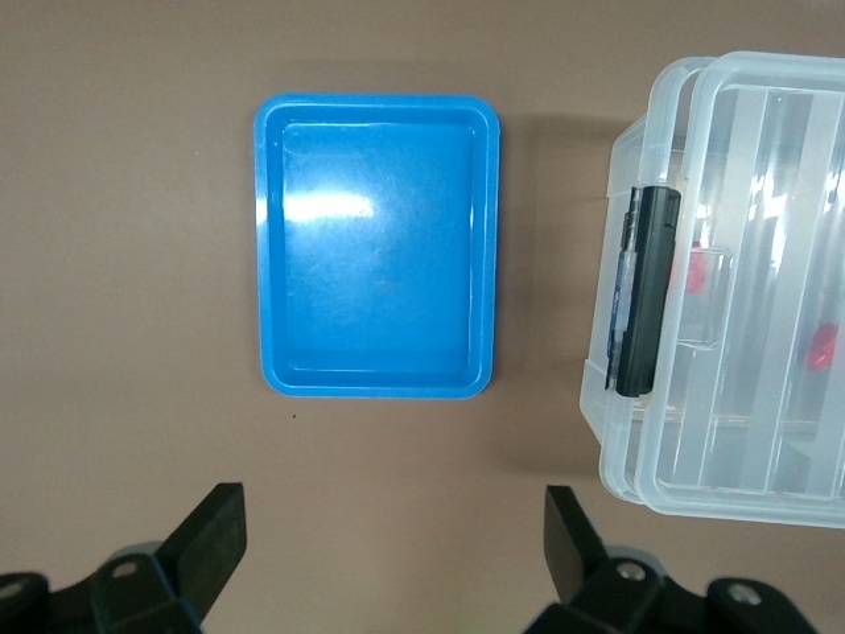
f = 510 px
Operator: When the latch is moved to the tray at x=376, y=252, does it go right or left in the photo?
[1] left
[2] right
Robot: 1
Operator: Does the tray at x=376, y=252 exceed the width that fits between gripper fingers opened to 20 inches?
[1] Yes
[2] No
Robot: 2
